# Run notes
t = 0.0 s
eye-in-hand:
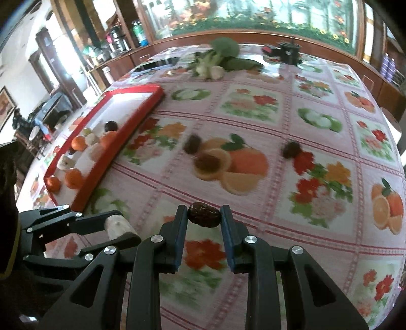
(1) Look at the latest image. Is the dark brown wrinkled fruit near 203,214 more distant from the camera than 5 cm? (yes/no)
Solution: yes
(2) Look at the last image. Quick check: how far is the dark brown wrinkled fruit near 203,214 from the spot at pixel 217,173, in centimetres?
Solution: 7.2
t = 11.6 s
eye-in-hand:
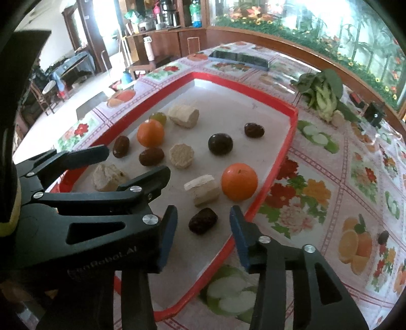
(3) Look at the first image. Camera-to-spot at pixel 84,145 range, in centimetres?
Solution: 25.3
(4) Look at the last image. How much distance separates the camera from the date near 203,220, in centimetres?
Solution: 13.1
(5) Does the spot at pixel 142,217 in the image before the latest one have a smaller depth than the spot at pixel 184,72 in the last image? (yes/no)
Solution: yes
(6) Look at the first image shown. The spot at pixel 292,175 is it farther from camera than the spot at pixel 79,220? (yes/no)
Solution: yes
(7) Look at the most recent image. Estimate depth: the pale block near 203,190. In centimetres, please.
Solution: 13.6
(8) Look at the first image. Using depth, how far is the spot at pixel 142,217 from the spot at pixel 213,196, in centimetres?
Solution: 8.5
